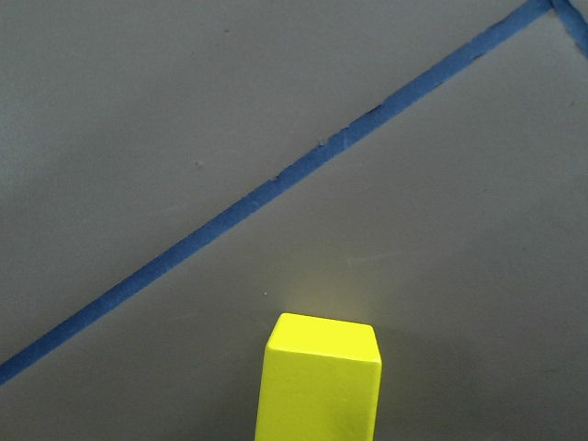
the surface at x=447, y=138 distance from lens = 21.5 cm
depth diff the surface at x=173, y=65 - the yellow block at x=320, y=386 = 4.7 cm
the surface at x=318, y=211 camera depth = 22.3 cm
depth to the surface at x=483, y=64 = 21.2 cm
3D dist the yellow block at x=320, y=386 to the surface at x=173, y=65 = 17.5 cm
